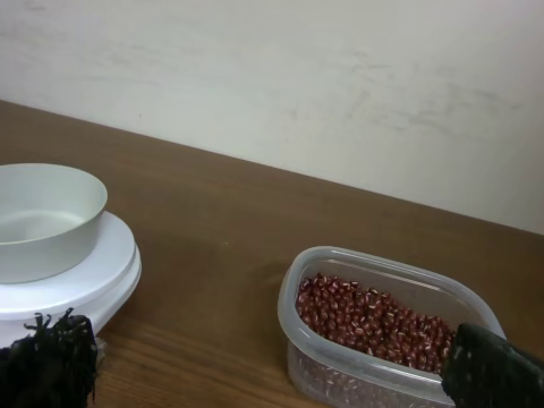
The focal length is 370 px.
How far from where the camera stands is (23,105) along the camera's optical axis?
67.6cm

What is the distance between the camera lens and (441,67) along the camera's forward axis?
518mm

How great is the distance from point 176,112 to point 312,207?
0.291m

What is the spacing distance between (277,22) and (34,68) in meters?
0.441

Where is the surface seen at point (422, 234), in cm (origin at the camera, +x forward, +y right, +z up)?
(52.6, 21.6, -4.3)

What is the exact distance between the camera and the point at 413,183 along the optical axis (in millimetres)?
603

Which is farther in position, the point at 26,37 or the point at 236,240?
the point at 26,37

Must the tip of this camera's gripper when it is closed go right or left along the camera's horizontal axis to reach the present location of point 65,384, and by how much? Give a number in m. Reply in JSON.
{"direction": "left", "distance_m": 0.048}

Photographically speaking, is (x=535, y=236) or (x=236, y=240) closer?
(x=236, y=240)

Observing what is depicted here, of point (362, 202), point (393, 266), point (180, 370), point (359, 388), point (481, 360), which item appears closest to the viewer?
point (481, 360)

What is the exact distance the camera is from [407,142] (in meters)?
0.575

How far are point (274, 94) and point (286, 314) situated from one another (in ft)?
1.383

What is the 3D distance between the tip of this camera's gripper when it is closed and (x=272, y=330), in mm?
241

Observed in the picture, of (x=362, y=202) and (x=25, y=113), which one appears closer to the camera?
(x=362, y=202)

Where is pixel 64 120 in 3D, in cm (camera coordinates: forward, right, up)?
(65.3, -36.9, 14.8)

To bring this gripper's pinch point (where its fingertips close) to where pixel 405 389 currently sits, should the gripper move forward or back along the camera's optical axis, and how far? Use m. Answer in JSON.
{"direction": "forward", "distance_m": 0.121}

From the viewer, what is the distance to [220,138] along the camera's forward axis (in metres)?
0.635

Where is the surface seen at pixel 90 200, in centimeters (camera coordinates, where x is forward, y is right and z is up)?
(32.5, -16.0, 0.3)

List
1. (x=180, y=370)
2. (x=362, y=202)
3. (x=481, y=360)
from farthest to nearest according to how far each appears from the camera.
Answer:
(x=362, y=202) > (x=180, y=370) > (x=481, y=360)

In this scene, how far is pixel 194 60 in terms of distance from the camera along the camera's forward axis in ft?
1.927

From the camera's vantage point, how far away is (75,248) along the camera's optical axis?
0.914 feet

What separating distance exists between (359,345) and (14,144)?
55.7 cm

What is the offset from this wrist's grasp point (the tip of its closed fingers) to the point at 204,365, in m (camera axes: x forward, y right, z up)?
(0.187, -0.053, -0.089)

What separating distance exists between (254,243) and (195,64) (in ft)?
1.072

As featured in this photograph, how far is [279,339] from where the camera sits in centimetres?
31.6

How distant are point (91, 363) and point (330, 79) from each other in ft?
1.749

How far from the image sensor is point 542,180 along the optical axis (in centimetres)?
56.0
